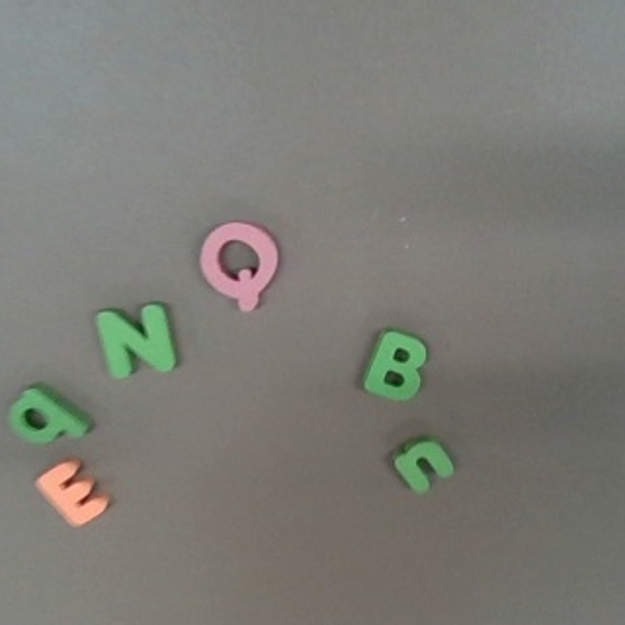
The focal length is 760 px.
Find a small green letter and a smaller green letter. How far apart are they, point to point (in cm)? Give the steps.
Small green letter: pixel (127, 340), depth ≈ 34.3 cm
Smaller green letter: pixel (40, 415), depth ≈ 36.1 cm
Offset across the image ≈ 5.8 cm
Depth offset = 36.1 - 34.3 = 1.8 cm
Distance = sqrt(offset across the image^2 + depth offset^2) = sqrt(5.8^2 + 1.8^2) = 6.1 cm
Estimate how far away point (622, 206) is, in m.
0.340
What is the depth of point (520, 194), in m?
0.335
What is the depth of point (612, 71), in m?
0.318
